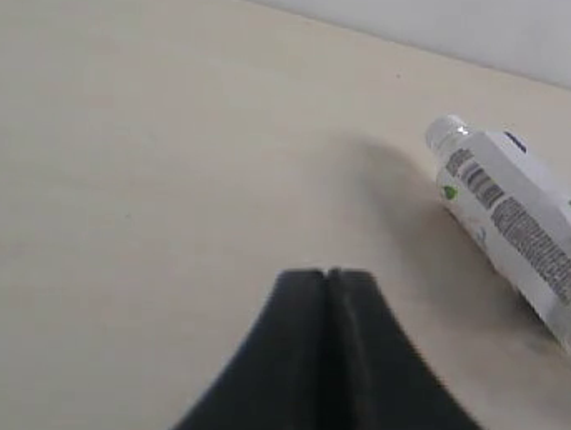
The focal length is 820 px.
point <152, 269> camera range (millimeters): 405
estimated 3D distance, the white-blue bottle seen at <561, 257> to point <152, 269> (millimeters): 214
d_depth(point <523, 84>, point <307, 84>) (millimeters): 150
range to the white-blue bottle seen at <561, 257> (millimeters): 439
viewer distance to point <471, 314> (millimeters): 465
